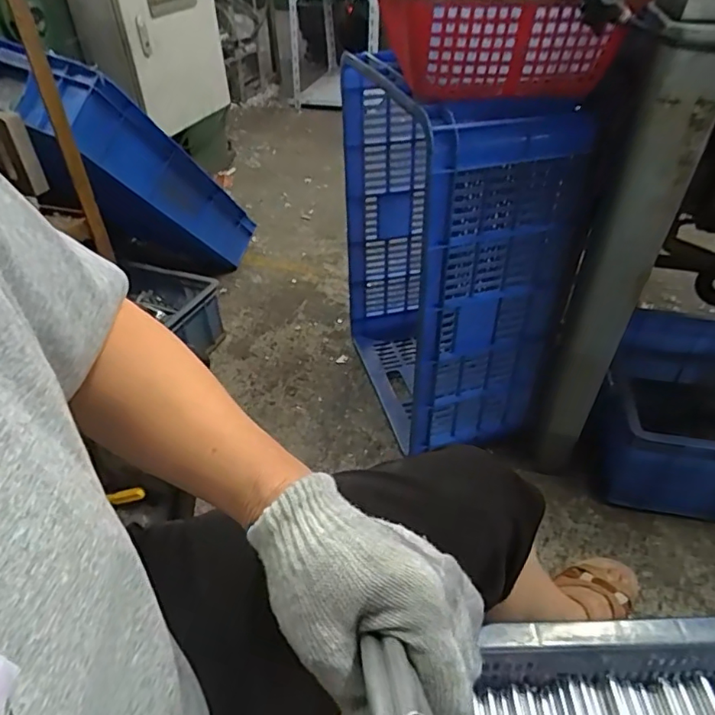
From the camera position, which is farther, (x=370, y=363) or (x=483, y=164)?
(x=370, y=363)

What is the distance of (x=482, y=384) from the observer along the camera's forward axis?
91.2 centimetres

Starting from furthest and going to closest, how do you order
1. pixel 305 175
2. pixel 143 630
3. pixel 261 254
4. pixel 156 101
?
1. pixel 305 175
2. pixel 261 254
3. pixel 156 101
4. pixel 143 630

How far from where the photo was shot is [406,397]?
1.117 m

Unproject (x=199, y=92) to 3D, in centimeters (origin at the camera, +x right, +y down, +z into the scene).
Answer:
(-47.1, -79.0, 159.4)

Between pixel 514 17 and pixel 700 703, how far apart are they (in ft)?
2.100

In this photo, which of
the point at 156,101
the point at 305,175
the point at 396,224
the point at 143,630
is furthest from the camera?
the point at 305,175

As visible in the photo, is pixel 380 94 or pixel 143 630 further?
pixel 380 94

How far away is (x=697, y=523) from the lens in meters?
0.879

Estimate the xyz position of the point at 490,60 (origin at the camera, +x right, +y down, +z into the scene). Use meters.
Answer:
(0.147, -0.328, 0.591)

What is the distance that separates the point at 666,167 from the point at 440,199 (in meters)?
0.252

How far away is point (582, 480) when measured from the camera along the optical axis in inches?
36.09

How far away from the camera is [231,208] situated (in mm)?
1470

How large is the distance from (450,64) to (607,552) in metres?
0.749

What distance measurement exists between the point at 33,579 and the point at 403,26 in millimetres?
638

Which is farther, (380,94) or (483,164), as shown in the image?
(380,94)

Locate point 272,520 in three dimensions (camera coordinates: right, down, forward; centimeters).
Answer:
(-4.1, 7.9, 25.9)

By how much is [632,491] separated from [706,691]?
1.706 ft

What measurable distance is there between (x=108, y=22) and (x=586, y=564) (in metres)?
1.569

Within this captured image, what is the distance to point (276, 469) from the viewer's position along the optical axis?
0.933ft

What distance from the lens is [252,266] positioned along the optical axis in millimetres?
1607

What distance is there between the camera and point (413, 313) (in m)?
1.268

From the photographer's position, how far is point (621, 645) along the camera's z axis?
1.256 feet
